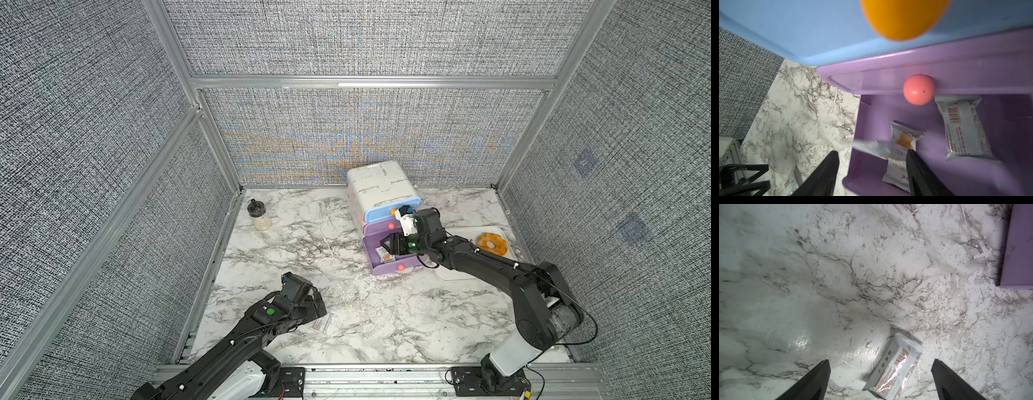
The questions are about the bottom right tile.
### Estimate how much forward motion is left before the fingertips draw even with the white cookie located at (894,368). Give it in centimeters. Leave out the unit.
2.1

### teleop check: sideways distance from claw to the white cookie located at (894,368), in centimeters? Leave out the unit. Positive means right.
1.7

